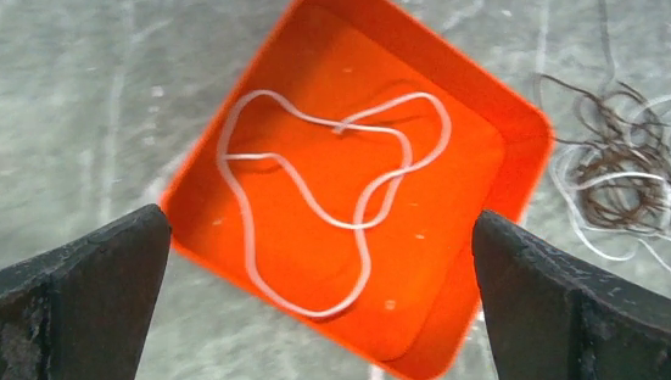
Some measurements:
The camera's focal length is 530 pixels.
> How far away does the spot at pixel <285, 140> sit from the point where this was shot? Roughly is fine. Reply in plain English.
The spot at pixel <285, 140> is at a depth of 34 centimeters.
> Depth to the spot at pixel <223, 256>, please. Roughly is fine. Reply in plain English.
In this image, the depth of the spot at pixel <223, 256> is roughly 32 centimeters.
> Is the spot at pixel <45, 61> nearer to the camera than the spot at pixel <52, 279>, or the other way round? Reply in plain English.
Of the spot at pixel <52, 279> and the spot at pixel <45, 61>, the one in front from the camera's view is the spot at pixel <52, 279>.
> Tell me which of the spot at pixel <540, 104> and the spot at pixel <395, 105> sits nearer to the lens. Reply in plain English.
Depth-wise, of the spot at pixel <540, 104> and the spot at pixel <395, 105>, the nearer is the spot at pixel <395, 105>.
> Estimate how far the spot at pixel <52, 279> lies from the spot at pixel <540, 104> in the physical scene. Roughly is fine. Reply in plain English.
The straight-line distance between the spot at pixel <540, 104> and the spot at pixel <52, 279> is 38 centimeters.
